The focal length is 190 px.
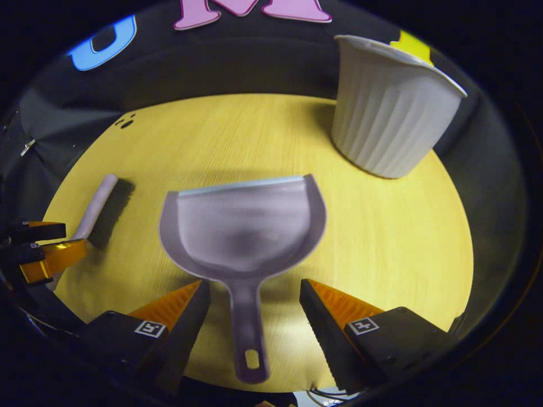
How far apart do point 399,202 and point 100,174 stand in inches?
24.14

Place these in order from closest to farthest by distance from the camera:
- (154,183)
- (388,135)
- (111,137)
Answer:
(388,135) < (154,183) < (111,137)

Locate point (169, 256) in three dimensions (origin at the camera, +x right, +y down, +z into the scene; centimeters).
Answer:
(-9.5, 5.6, 14.3)

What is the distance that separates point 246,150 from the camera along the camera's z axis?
11.87 inches

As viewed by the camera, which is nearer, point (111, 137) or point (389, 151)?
point (389, 151)

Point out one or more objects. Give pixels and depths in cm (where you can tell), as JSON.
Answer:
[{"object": "lilac dustpan", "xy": [243, 229], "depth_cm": 20.9}, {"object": "broom", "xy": [96, 206]}, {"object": "white ribbed garbage bin", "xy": [387, 107], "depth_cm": 15.1}]

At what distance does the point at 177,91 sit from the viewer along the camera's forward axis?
17.29 inches

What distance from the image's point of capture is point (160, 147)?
1.048 feet

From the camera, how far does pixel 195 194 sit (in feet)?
0.738

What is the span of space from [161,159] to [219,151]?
4.71 inches

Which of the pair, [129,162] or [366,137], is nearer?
[366,137]

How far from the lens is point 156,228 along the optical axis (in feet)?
0.694

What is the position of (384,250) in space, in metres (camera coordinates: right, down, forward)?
(0.149, 0.066, 0.196)

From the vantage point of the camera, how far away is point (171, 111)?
1.408 ft

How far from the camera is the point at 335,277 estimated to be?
180 millimetres

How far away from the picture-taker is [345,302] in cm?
9.8

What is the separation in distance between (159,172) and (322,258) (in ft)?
0.989

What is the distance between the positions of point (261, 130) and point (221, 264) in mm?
288
